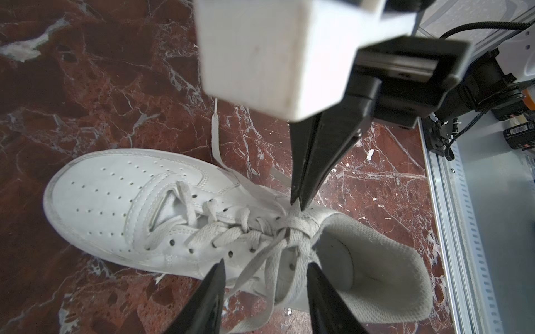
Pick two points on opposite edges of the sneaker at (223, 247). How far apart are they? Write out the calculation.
Physical size ~ 26.3 cm
Edges: (51, 179), (411, 322)
Size in pixels = sqrt((411 - 51)**2 + (322 - 179)**2) = 387 px
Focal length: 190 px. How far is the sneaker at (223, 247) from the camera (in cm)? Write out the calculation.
Depth = focal length * physical size / size in pixels = 190 * 26.3 / 387 = 12.9 cm
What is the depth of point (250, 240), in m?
0.119
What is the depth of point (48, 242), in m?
0.152
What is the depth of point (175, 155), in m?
0.174
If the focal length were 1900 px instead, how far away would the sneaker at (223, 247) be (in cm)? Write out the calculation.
Depth = focal length * physical size / size in pixels = 1900 * 26.3 / 387 = 129.1 cm
